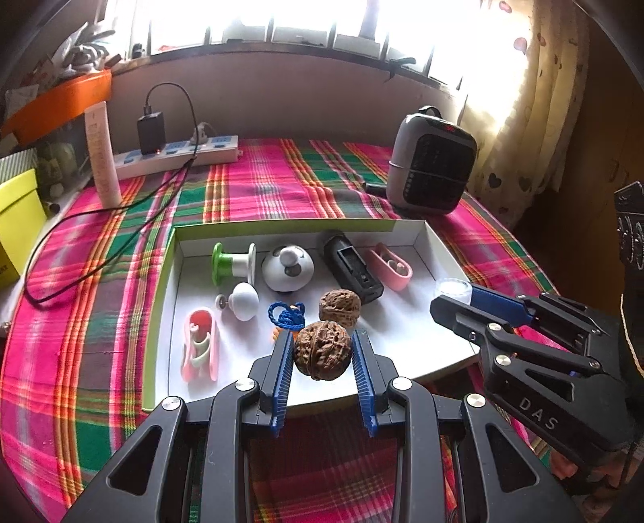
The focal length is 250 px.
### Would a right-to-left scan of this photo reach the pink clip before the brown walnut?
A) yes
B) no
B

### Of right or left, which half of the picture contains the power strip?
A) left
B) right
A

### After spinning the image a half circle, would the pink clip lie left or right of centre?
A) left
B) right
B

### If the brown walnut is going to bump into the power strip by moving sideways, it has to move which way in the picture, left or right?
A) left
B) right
A

